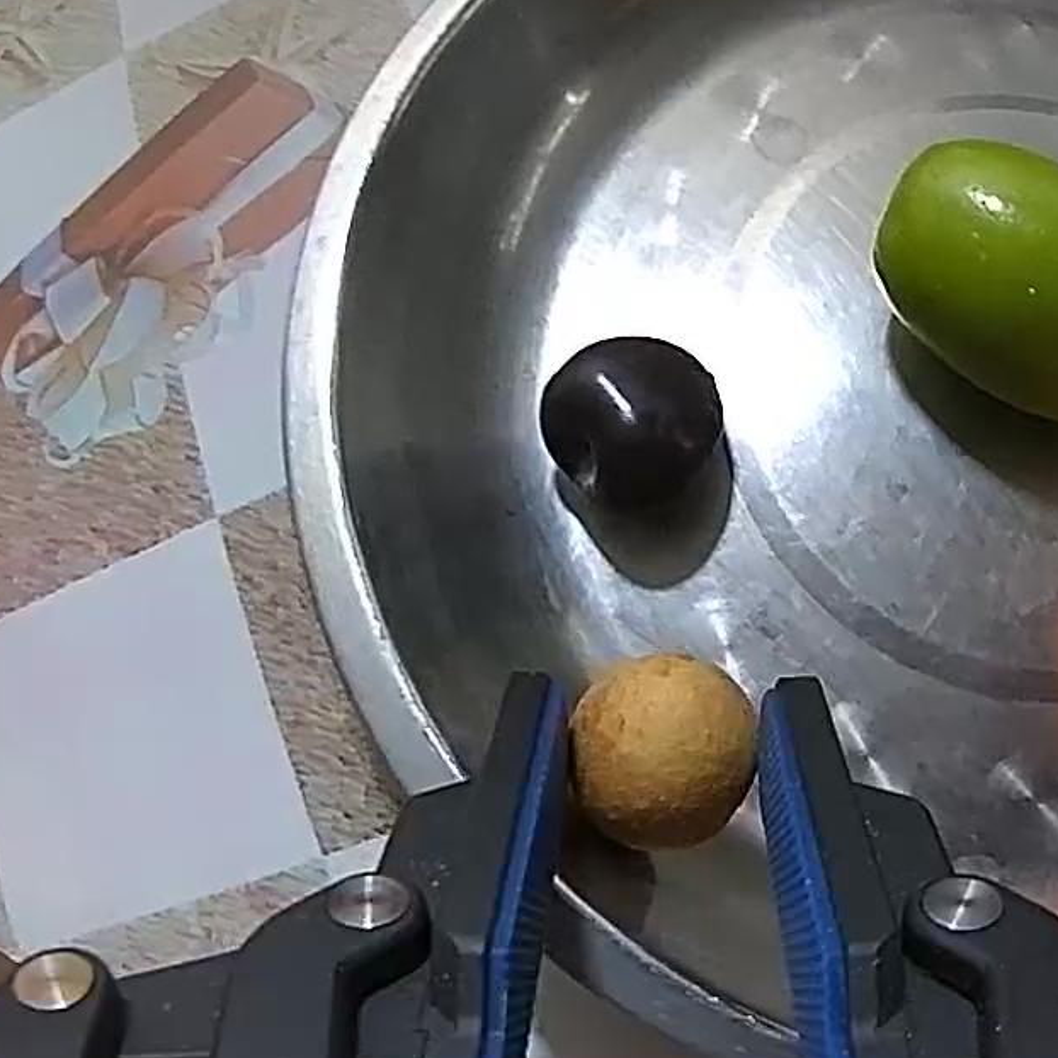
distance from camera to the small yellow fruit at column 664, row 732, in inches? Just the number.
4.6
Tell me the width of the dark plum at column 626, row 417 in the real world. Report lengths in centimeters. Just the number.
2.6
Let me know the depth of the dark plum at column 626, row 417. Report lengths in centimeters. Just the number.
15.0
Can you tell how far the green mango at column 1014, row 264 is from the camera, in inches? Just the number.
5.6
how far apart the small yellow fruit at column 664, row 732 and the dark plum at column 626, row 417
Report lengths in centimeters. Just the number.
4.9
